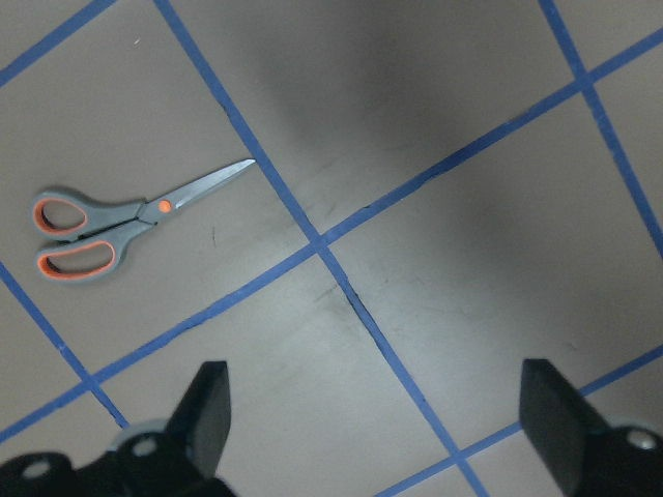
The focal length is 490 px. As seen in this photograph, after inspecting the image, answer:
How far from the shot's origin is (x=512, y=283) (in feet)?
1.330

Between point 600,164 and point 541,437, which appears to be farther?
point 600,164

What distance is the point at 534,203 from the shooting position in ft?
1.281

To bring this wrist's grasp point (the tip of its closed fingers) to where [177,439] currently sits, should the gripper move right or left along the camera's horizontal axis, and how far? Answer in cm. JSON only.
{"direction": "left", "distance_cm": 4.6}

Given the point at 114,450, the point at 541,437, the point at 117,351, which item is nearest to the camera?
the point at 114,450

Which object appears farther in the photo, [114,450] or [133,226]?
[133,226]

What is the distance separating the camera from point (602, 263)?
1.316ft

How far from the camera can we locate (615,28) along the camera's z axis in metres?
0.361

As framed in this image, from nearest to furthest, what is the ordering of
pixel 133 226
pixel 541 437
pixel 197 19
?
pixel 541 437 → pixel 197 19 → pixel 133 226

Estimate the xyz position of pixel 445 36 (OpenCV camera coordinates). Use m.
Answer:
(0.079, -0.158, 0.363)

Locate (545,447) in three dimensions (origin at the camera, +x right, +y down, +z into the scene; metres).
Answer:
(0.053, 0.052, 0.125)

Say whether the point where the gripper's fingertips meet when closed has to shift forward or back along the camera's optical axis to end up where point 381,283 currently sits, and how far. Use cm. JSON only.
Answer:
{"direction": "forward", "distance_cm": 24.7}

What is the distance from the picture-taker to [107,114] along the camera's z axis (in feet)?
1.235

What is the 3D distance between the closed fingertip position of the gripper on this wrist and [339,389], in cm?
28.3

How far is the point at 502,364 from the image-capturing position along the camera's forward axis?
1.385 ft

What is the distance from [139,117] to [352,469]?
0.356m

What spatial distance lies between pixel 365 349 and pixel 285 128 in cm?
19.6

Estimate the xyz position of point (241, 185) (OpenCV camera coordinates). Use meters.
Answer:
(-0.079, -0.049, 0.388)

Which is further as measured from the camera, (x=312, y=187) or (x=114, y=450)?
(x=312, y=187)

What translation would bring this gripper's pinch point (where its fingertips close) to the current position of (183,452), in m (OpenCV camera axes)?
(-0.042, 0.002, -0.064)

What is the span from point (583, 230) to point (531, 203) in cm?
4.9

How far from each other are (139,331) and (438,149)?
0.964 ft

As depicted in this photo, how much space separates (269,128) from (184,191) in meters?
0.085

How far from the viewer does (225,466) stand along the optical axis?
44.6cm

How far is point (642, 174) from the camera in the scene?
0.385m

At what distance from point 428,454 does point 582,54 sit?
0.359 meters

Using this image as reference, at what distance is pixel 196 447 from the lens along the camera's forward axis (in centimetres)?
10.8
